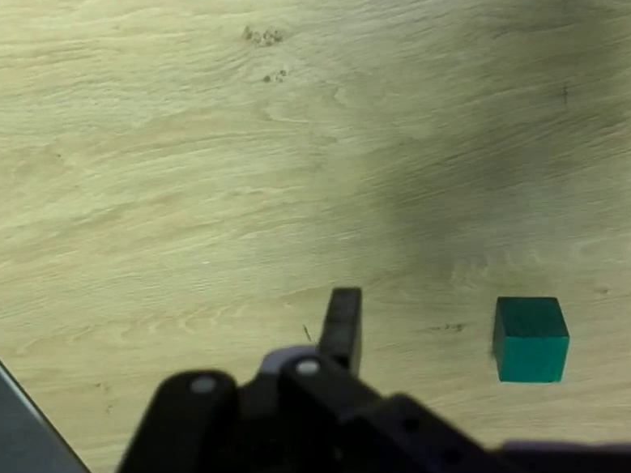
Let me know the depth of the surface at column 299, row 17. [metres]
Roughly 0.384 m from the viewpoint.
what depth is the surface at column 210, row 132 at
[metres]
0.433 m, roughly.
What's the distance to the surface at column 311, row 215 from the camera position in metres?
I'd estimate 0.459 m.
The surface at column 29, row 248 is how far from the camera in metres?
Roughly 0.504 m.
